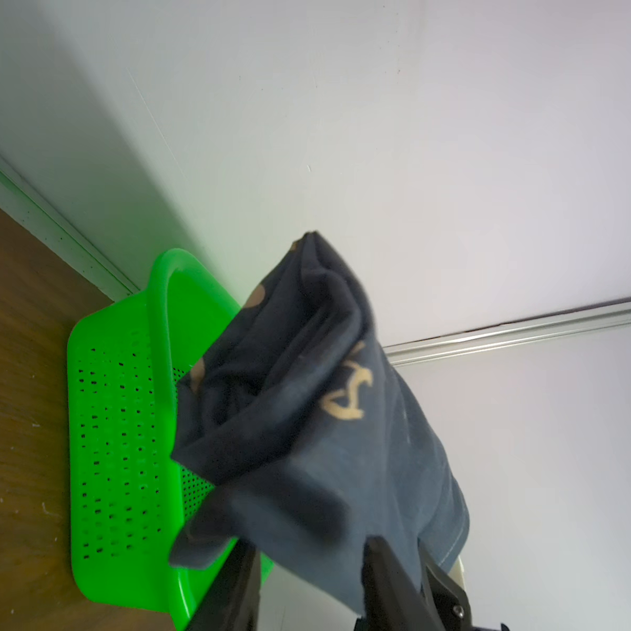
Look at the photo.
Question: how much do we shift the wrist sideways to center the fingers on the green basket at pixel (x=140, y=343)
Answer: left by 115 mm

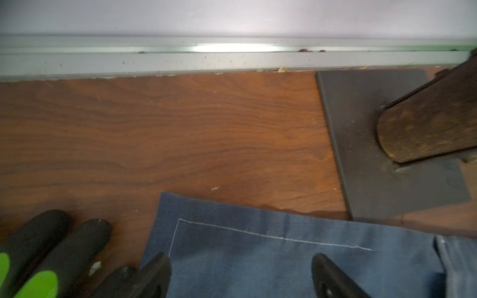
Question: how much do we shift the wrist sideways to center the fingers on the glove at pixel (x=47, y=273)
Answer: left by 107 mm

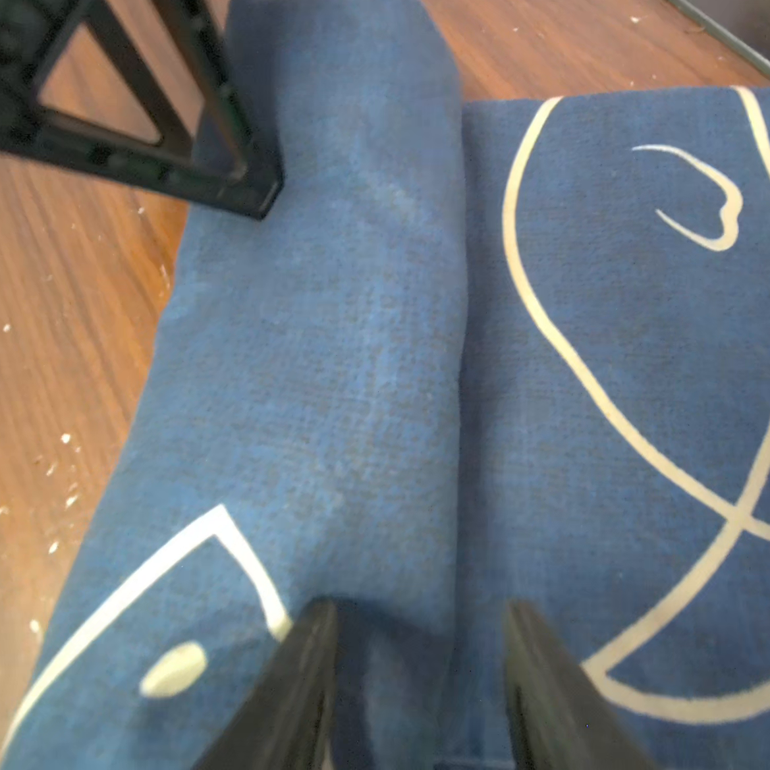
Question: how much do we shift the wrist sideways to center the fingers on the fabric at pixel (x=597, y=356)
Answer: right by 69 mm

